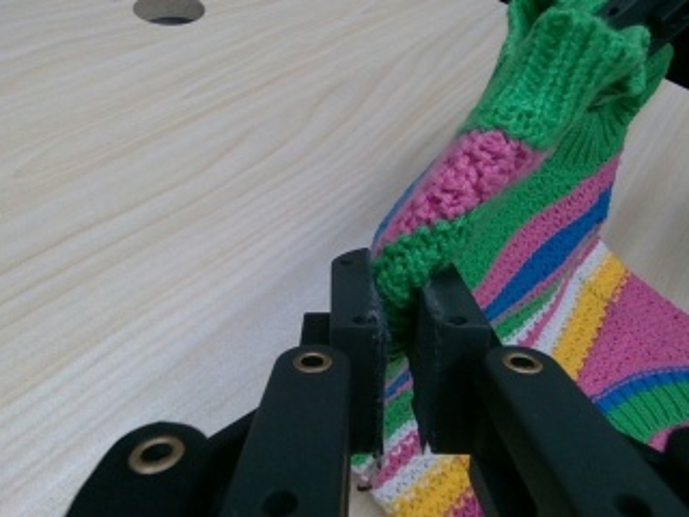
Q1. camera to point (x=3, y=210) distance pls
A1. 21.1 centimeters.

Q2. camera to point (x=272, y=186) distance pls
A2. 24.2 centimeters.

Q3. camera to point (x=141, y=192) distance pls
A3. 22.8 centimeters.

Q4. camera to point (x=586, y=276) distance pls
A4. 22.0 centimeters.

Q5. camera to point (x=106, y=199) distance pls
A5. 22.2 centimeters.

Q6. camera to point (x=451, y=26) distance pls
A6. 37.6 centimeters.

